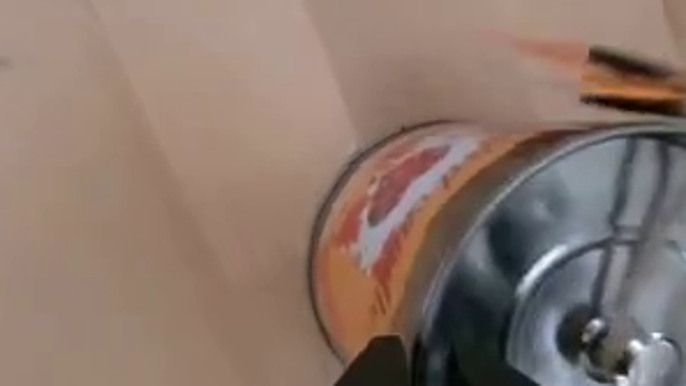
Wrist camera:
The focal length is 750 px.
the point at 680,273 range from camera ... 117 millimetres.
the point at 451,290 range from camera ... 115 millimetres.
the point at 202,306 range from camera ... 193 millimetres.
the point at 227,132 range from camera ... 190 millimetres.
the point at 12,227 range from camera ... 182 millimetres.
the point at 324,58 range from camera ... 194 millimetres.
